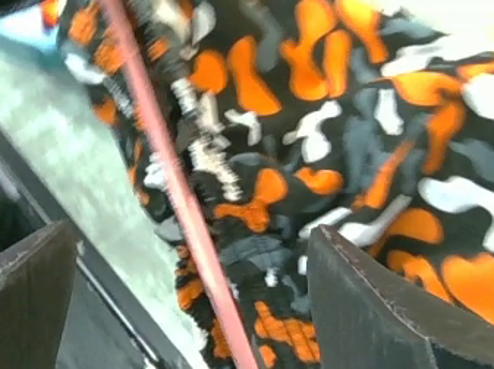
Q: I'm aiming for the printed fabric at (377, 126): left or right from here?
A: right
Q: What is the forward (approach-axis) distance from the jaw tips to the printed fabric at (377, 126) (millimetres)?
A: 111
